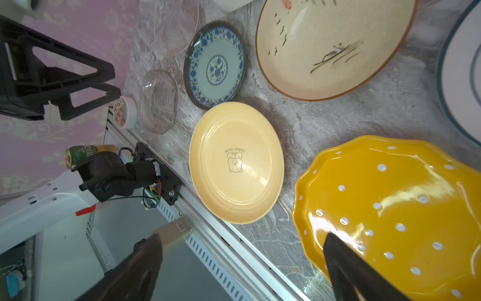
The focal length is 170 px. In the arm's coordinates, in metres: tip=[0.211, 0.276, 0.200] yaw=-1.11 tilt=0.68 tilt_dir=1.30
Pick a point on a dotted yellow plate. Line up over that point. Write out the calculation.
Dotted yellow plate: at (386, 192)
Spot straight below the gripper: (301, 181)
Error right in the picture ≈ 0.096 m
Error up in the picture ≈ -0.005 m
Picture right, in the arm's axes = (cos(yaw), sin(yaw)) = (cos(-1.11), sin(-1.11)) = (0.445, -0.896)
Picture up, in the arm's axes = (-sin(yaw), cos(yaw)) = (0.896, 0.445)
Move = error right · picture right + error up · picture up = 0.096 · (0.445, -0.896) + (-0.005) · (0.896, 0.445) = (0.038, -0.088) m
New position = tip + move = (0.211, 0.276) + (0.038, -0.088) = (0.249, 0.188) m
Length of the move = √(0.038² + (-0.088)²) = 0.096 m
Lined up before moving (within 0.02 m)? 0.096 ≥ 0.02, so no
